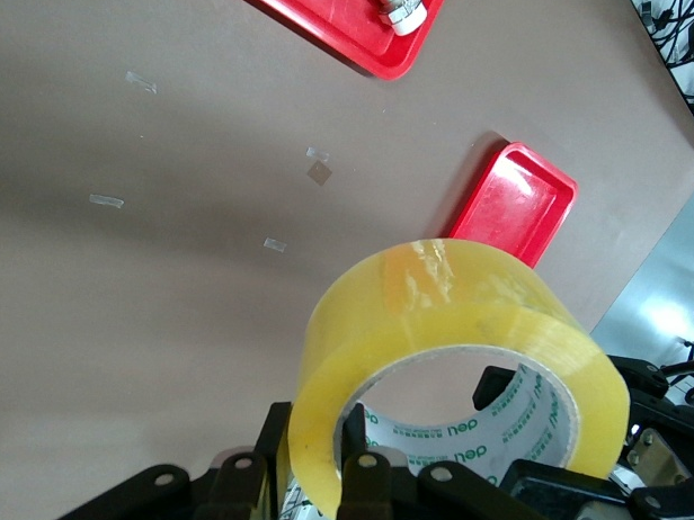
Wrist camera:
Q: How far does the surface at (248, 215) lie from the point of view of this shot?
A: 55.7 cm.
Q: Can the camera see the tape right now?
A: Yes
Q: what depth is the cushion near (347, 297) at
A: The camera can't see the cushion from here.
